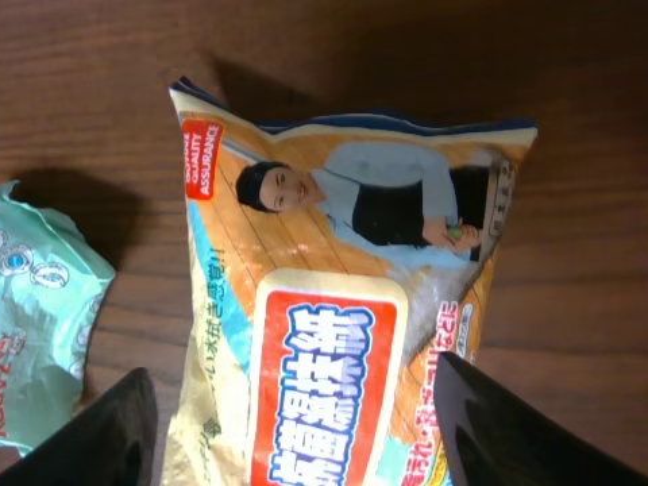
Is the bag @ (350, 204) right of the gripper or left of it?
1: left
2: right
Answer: 2: right
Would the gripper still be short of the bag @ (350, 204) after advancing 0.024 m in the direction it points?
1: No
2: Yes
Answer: 2: Yes
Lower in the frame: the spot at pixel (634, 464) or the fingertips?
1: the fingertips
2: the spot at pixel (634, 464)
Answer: 2: the spot at pixel (634, 464)
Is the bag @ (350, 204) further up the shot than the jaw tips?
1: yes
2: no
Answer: 1: yes
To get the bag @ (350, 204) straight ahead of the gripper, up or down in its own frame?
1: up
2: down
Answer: 1: up
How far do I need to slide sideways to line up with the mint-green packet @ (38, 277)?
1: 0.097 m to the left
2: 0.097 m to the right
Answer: 1: 0.097 m to the left
